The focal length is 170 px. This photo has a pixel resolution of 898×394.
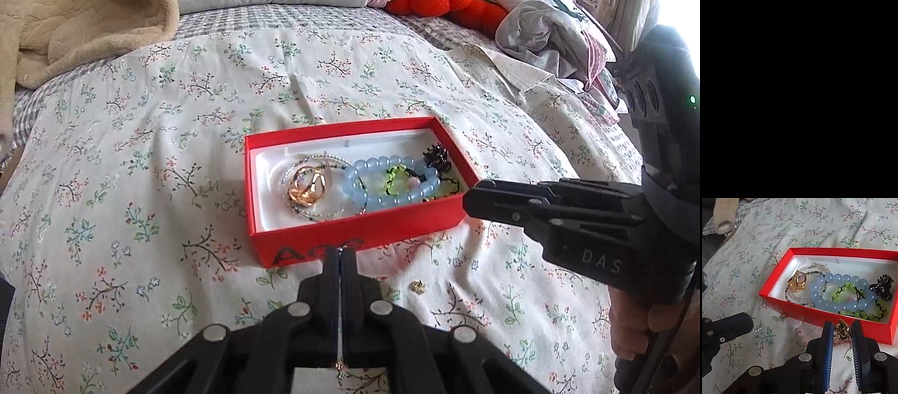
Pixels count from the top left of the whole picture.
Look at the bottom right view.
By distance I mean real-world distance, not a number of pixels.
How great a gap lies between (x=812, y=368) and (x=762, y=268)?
31.5 centimetres

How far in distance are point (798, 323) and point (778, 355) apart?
0.184 ft

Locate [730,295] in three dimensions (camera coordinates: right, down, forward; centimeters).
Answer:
(-16.0, 0.1, 35.6)

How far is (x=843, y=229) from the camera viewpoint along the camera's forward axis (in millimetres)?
333

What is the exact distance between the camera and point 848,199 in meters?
0.36

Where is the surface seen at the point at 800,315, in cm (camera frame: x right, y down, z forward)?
(0.1, 2.6, 21.6)

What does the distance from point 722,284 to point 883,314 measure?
38.7 cm

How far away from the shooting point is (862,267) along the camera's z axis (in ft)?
0.63

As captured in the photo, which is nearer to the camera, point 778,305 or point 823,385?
point 823,385

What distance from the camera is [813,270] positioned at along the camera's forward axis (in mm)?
239

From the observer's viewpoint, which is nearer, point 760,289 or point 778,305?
point 778,305

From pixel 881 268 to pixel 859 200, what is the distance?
0.28 meters

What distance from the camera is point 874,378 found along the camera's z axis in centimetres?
6.6

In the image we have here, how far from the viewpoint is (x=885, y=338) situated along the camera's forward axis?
15.0 cm

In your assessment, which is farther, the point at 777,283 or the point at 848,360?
the point at 777,283

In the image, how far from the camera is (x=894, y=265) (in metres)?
0.16

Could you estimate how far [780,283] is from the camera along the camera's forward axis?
0.821 ft
